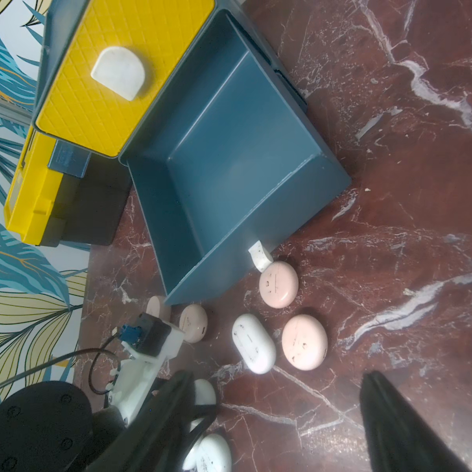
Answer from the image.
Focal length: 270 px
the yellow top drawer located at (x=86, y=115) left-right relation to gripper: Left.
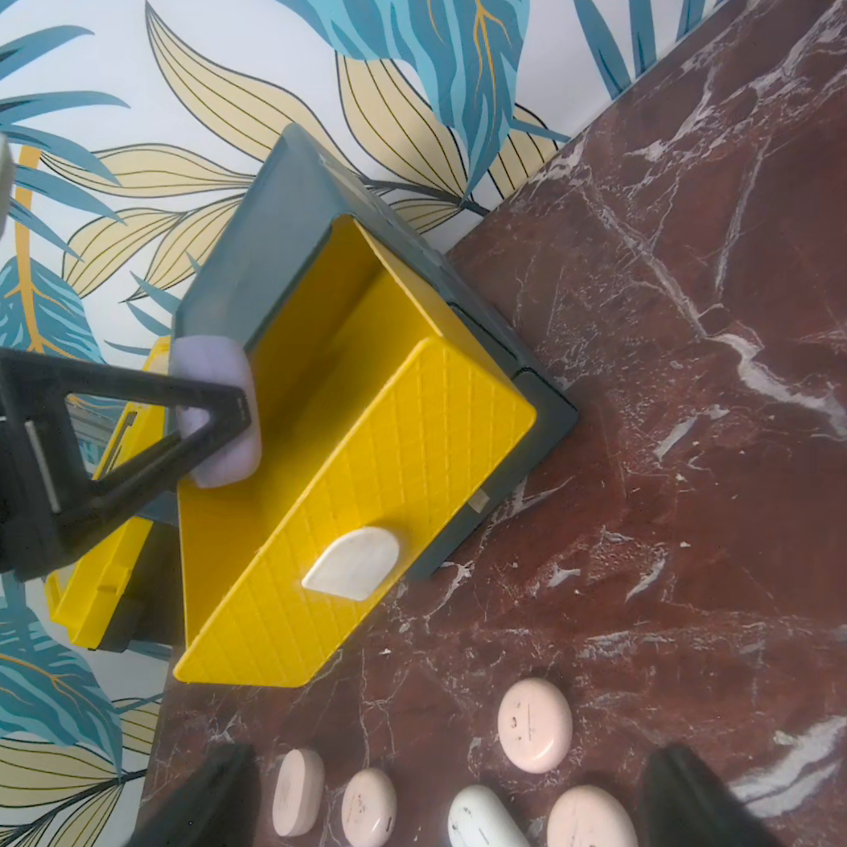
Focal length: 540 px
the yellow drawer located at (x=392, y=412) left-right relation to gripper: Left.
